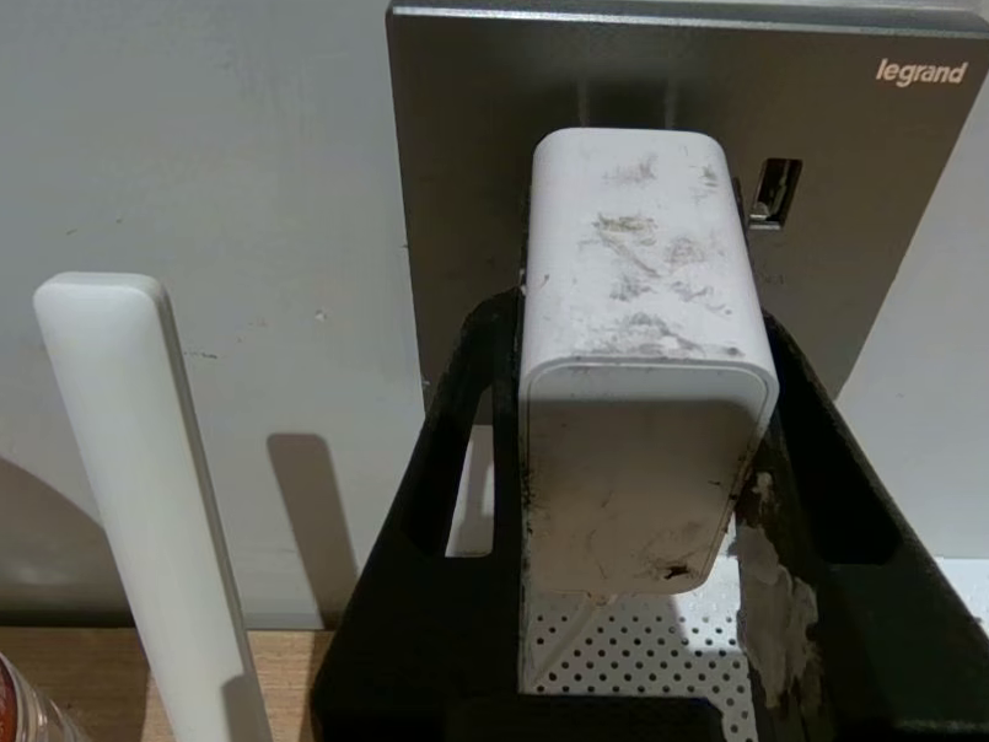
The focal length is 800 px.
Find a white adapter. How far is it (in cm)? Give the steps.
Position in the image: (645, 381)
Edge pixels: (521, 361), (772, 361)
Size in pixels = 772 - 521 = 251 px
Physical size: about 2.8 cm
Depth = focal length * physical size / size in pixels = 800 * 2.8 / 251 = 8.9 cm
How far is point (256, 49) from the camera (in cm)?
11.9
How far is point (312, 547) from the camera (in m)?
0.214
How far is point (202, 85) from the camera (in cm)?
12.3
